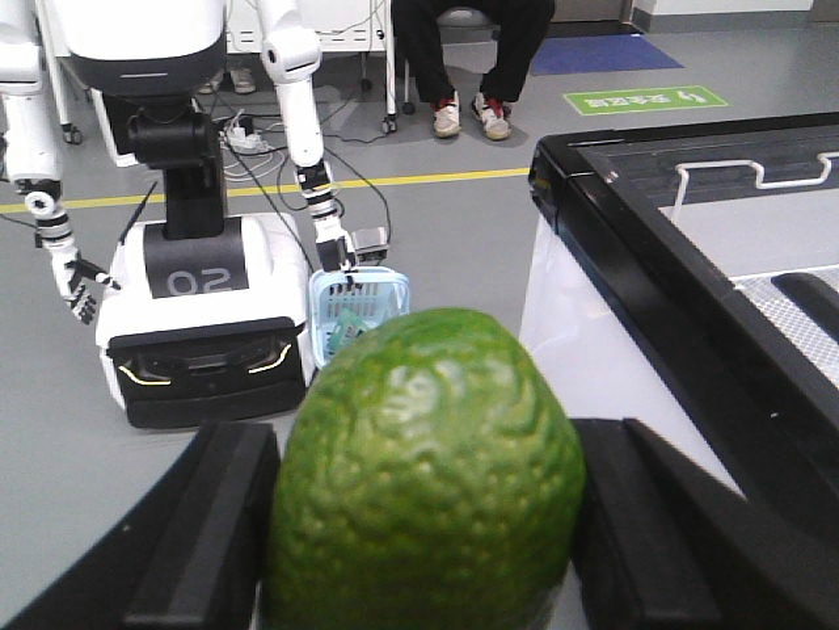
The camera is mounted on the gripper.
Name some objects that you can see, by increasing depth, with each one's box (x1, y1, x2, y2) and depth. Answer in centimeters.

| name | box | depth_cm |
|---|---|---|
| white wire rack | [670, 151, 839, 224] | 91.3 |
| light blue plastic basket | [309, 266, 410, 368] | 154.2 |

